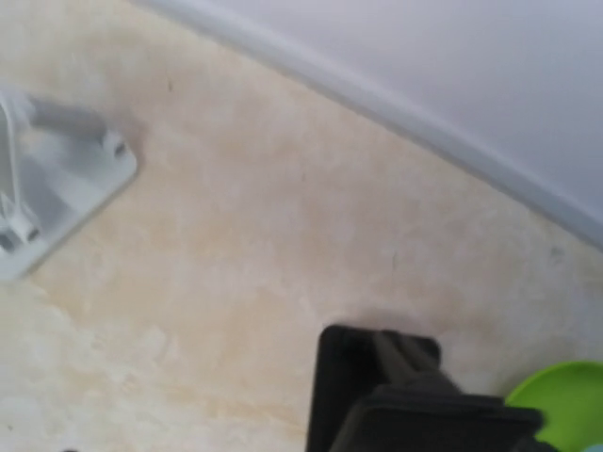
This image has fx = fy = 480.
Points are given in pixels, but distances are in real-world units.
How long would a straight line from the spot at (x=441, y=305) to the spot at (x=308, y=20) be? 21.7 centimeters.
What's the distance from my viewpoint to the spot at (x=308, y=20)? 33.1 centimeters.
Find the depth of the spot at (x=354, y=330). 26.7 centimeters.
Can you tell how far the spot at (x=496, y=52) is from the camera? 27.3 centimeters.
The spot at (x=498, y=66) is how far from the camera? 28.0 centimeters.
How far is the spot at (x=441, y=305) from where the picture was taken? 28.2 centimeters.
From the viewpoint of this shot, is the spot at (x=413, y=76) under 50 centimeters away? Return a boolean. True
The spot at (x=46, y=65) is how far from the camera? 31.9 centimeters.
